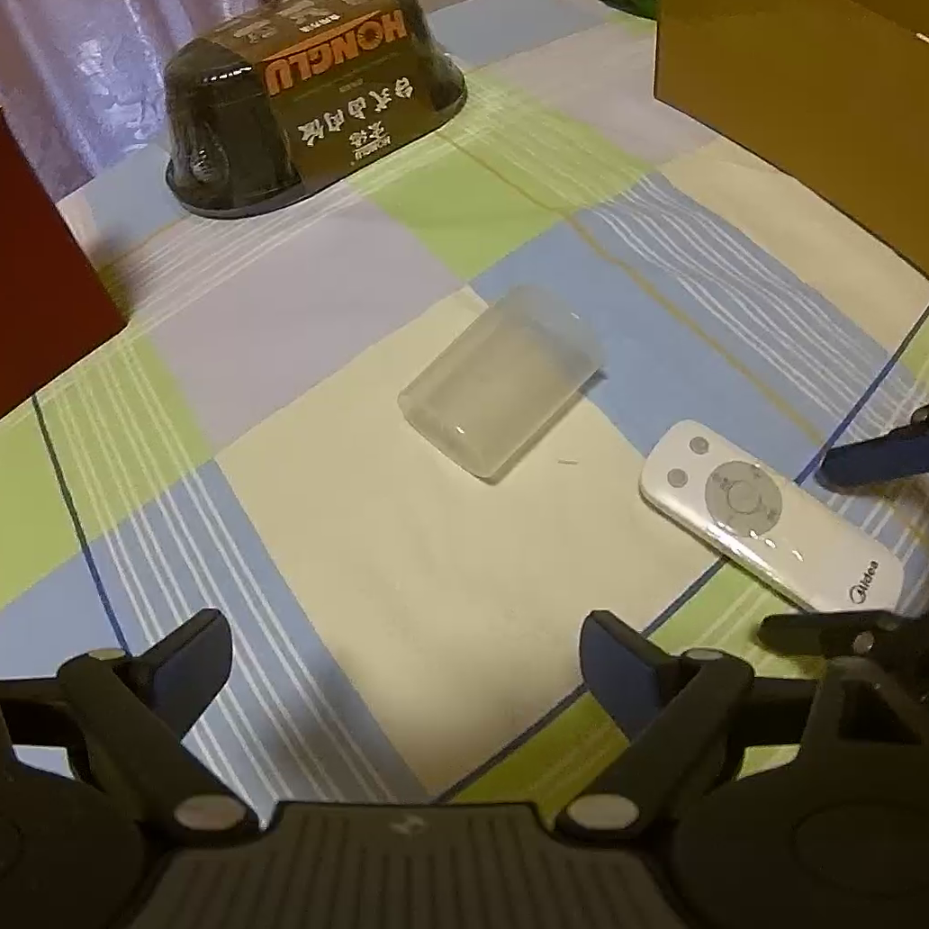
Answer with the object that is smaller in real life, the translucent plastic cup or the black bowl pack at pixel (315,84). The translucent plastic cup.
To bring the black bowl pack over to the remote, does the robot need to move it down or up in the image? Down.
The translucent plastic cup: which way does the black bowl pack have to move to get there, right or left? Right.
